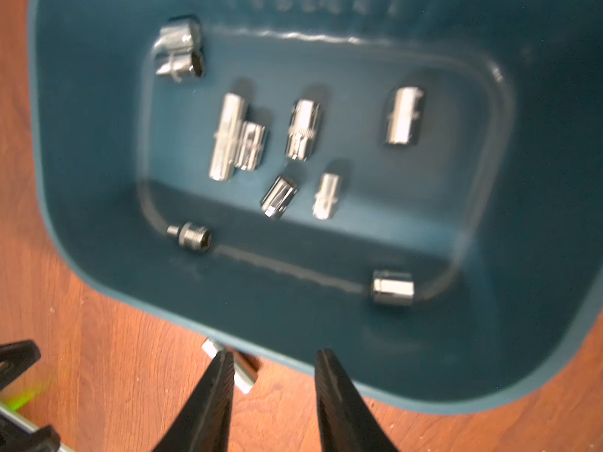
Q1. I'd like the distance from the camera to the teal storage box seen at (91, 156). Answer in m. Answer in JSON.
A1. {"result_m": 0.143}

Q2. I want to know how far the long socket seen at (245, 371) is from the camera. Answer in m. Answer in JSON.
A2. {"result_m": 0.188}

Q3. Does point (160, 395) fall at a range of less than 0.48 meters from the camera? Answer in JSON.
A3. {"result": true}

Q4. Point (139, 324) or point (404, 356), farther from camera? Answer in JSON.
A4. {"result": "point (139, 324)"}

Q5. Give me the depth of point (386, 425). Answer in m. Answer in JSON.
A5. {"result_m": 0.190}

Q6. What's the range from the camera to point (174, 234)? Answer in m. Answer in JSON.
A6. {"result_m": 0.173}

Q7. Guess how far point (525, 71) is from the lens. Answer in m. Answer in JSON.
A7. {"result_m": 0.125}

